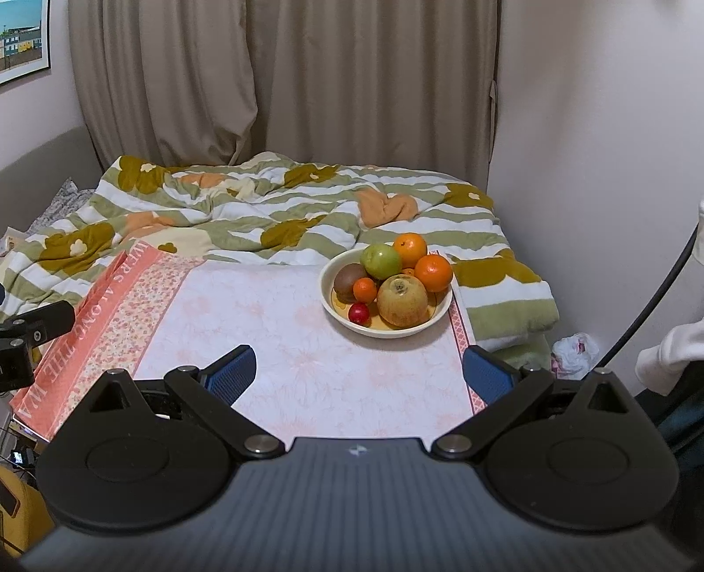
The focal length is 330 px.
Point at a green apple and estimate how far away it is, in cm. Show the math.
Location: (381, 260)
Edge pixels: (364, 268), (397, 253)
Size in pixels = sqrt((397 - 364)**2 + (268 - 253)**2) = 36 px
Actual size ~ 5.4 cm
Distance = focal length * actual size / size in pixels = 330 * 5.4 / 36 = 49.5 cm
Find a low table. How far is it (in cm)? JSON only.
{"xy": [308, 352], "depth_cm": 42.7}
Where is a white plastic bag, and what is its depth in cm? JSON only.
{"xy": [574, 350], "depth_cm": 73.2}
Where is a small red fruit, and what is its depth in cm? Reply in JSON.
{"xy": [359, 313], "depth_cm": 45.1}
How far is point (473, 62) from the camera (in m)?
1.226
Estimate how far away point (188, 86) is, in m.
1.212
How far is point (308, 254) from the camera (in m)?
0.845
